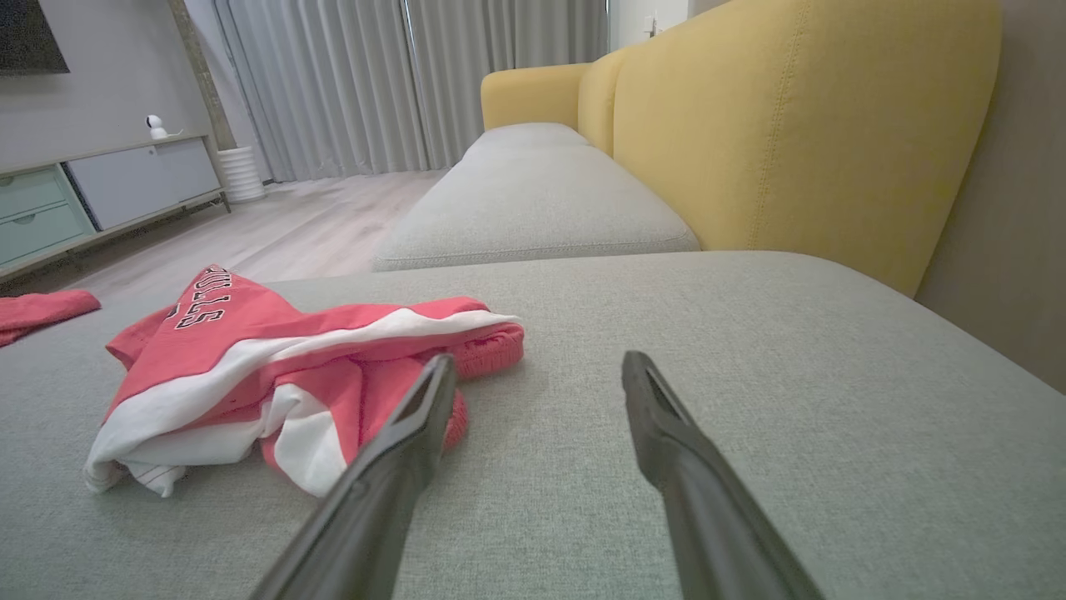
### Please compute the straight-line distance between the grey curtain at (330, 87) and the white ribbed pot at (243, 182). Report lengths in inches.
I'd say 44.3 inches.

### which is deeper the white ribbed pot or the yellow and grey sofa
My answer is the white ribbed pot.

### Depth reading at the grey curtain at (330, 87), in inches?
132.5 inches, roughly.

